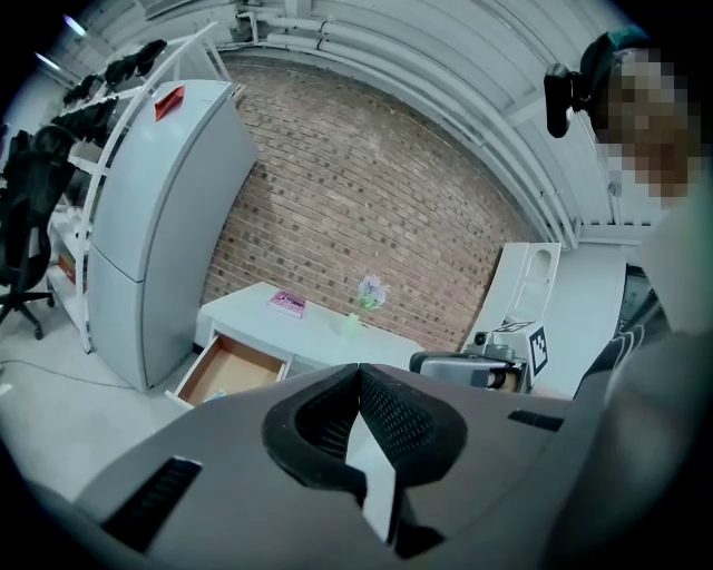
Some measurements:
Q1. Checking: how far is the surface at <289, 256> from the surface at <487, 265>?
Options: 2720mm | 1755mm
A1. 1755mm

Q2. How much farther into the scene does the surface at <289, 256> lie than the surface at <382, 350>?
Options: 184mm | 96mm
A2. 184mm

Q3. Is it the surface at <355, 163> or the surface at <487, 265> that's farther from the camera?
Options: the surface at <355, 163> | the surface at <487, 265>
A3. the surface at <487, 265>

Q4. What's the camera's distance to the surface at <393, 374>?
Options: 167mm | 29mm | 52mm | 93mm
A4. 93mm

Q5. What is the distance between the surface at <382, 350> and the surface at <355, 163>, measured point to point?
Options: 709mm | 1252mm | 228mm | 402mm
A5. 1252mm

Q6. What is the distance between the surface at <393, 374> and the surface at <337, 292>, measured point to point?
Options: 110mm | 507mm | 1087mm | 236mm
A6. 1087mm

